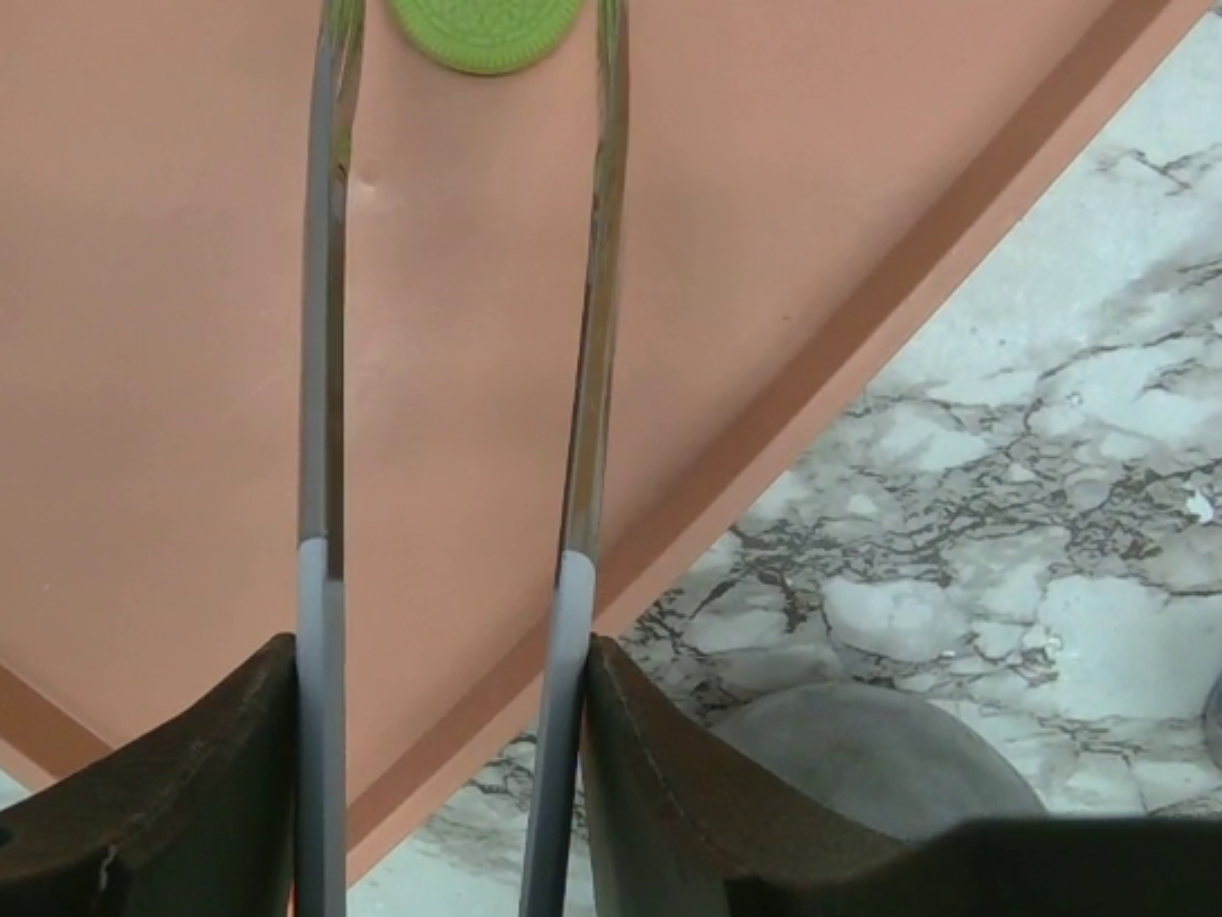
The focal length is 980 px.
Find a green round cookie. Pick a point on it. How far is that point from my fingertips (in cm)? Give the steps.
Where the fingertips would meet: at (444, 656), depth ≈ 14.9 cm
Green round cookie: at (486, 28), depth ≈ 21.2 cm
Forward = object depth - fingertip depth = 21.2 - 14.9 = 6.3 cm
Right of the fingertips ≈ 0.6 cm
Down from the fingertips ≈ -12.9 cm
Total distance = √(forward² + right² + down²) = √(6.3² + 0.6² + (-12.9)²) = 14.4 cm
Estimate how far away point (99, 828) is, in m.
0.077
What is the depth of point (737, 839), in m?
0.073
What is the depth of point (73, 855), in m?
0.067
